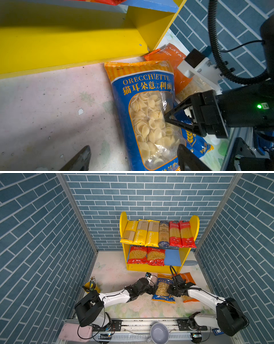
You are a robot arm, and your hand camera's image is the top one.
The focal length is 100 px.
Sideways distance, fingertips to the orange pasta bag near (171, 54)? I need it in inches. 5.0 in right
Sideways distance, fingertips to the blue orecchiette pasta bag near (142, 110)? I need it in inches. 0.8 in right
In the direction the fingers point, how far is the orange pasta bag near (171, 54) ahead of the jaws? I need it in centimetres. approximately 27.1 cm
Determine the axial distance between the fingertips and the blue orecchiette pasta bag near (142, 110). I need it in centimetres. approximately 9.0 cm
